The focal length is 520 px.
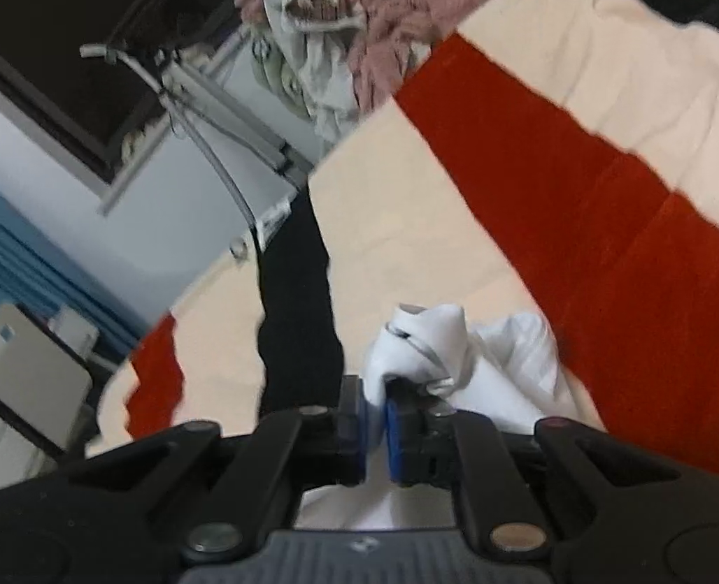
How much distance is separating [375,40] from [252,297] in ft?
2.446

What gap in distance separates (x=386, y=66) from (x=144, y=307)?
135.3 centimetres

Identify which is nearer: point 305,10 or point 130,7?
point 305,10

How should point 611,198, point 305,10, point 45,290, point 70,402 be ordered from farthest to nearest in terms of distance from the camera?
1. point 45,290
2. point 70,402
3. point 305,10
4. point 611,198

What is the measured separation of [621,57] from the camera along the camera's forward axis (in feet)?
0.909

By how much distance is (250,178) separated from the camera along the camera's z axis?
1.494 meters

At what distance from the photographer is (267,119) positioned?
56.27 inches

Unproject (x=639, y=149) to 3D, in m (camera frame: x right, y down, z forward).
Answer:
(0.146, -0.073, 0.234)

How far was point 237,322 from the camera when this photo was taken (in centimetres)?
44.2

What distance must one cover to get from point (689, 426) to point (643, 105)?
0.190 metres

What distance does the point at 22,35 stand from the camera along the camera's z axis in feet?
4.496

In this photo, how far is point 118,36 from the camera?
1459 millimetres

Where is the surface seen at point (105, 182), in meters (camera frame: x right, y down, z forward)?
(-0.907, -0.380, 1.663)

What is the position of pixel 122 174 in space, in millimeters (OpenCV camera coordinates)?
(-808, -392, 1600)

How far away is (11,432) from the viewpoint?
118.9cm

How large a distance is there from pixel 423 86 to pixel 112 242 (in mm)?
1607

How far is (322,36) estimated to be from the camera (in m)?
0.988

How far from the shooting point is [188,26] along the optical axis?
4.861 feet

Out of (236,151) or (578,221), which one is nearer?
(578,221)

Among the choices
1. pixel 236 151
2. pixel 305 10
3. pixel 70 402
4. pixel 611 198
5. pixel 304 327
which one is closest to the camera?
pixel 611 198

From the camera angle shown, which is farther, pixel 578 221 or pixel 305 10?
pixel 305 10

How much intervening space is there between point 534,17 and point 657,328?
0.310m

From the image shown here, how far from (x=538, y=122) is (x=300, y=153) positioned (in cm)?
122.4
